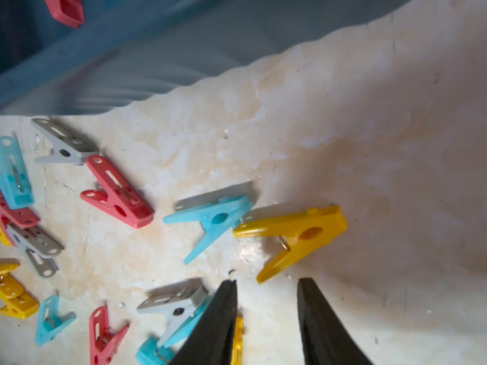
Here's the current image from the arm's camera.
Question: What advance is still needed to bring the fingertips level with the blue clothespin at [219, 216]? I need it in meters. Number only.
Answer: 0.03

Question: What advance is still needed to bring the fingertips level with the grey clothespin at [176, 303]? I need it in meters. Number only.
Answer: 0.02

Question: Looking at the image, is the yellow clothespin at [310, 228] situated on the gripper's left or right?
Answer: right

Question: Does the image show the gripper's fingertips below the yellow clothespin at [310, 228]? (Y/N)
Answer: Y

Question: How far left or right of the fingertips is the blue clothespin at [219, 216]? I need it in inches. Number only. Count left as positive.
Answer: 1

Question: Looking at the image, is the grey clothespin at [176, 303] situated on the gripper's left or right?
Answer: left

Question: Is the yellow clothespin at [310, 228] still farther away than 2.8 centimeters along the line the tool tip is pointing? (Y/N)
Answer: N

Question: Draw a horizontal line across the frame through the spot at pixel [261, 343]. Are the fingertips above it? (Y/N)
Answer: Y

